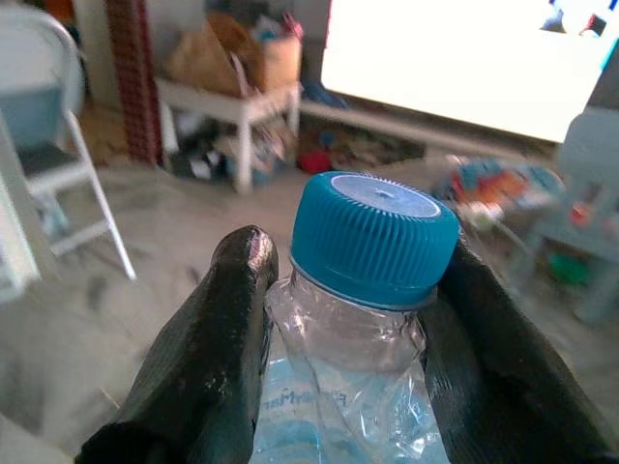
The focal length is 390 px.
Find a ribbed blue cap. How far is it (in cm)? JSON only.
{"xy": [374, 241], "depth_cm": 6.3}
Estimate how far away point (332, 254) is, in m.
0.067
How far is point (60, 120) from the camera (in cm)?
101.3
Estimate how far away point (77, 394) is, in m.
0.890
